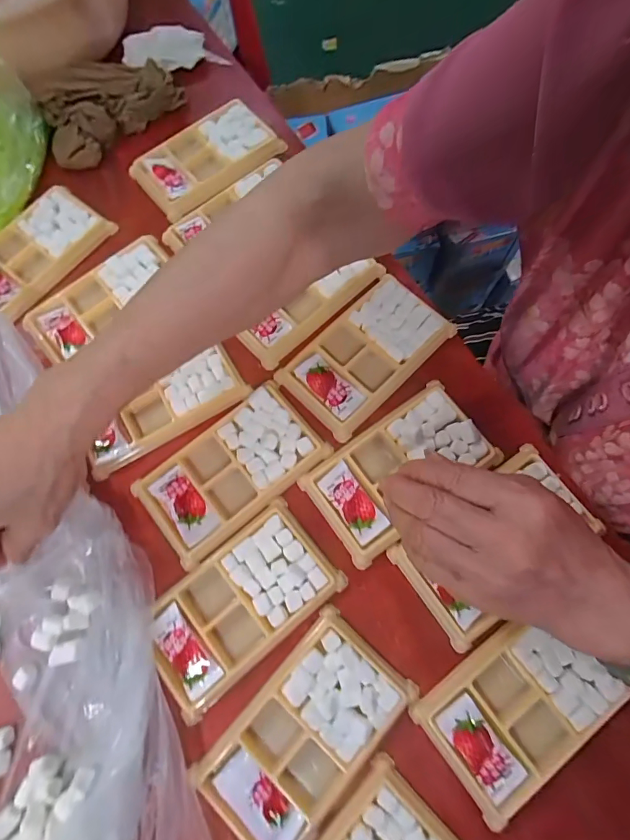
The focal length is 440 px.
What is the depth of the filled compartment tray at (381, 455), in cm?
32.8
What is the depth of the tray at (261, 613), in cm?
30.8
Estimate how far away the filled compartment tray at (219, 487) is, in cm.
33.3
